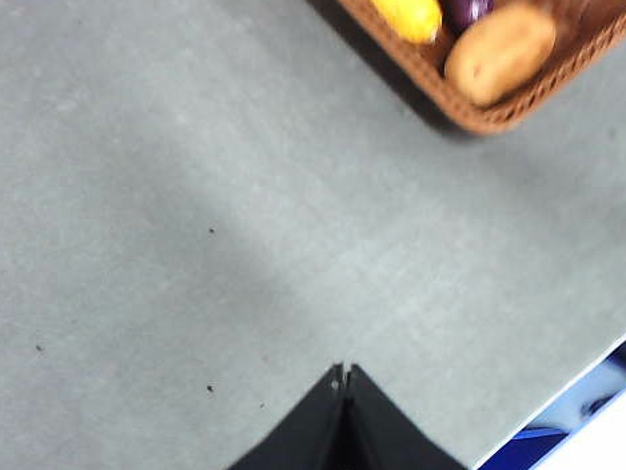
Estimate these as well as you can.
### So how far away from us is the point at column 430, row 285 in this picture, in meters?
0.448 meters

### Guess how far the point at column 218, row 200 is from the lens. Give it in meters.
0.479 meters

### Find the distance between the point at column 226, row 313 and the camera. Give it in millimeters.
441 millimeters

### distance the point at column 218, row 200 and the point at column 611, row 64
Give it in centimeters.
36.2 centimeters

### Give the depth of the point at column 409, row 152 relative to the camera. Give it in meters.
0.494 meters

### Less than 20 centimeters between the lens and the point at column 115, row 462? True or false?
False

